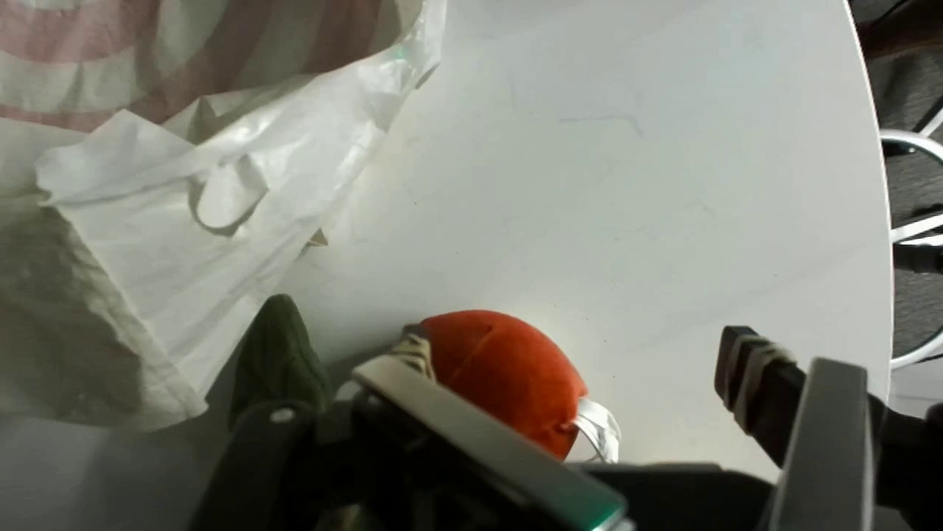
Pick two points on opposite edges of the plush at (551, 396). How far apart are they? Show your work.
Physical size ≈ 8.9 cm
Endpoints: (429, 318), (618, 439)
Size in the image = √((618 - 429)² + (439 - 318)²) = 224 px
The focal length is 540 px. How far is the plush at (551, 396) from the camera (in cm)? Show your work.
Depth = focal length · physical size / size in the image = 540 · 8.9 / 224 = 21.5 cm
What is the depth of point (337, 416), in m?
0.106
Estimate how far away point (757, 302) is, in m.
0.260
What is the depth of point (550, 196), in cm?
25.4
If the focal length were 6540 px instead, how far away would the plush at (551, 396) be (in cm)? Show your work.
Depth = focal length · physical size / size in the image = 6540 · 8.9 / 224 = 259.8 cm
